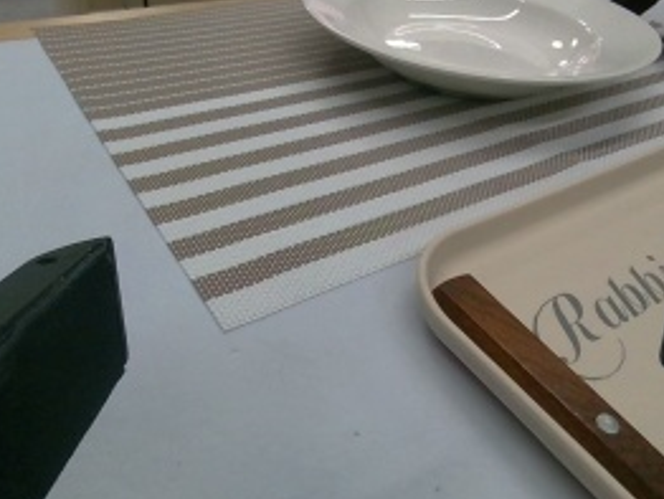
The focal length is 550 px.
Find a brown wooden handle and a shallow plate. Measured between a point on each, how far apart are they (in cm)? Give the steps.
Brown wooden handle: at (568, 398), depth ≈ 14.6 cm
Shallow plate: at (485, 31), depth ≈ 38.9 cm
Gap across the image ≈ 19.9 cm
Depth gap = 38.9 - 14.6 = 24.3 cm
Total distance = √(gap across the image² + depth gap²) = √(19.9² + 24.3²) = 31.4 cm
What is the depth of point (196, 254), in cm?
20.0
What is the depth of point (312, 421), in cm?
15.2
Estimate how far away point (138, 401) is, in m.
0.153
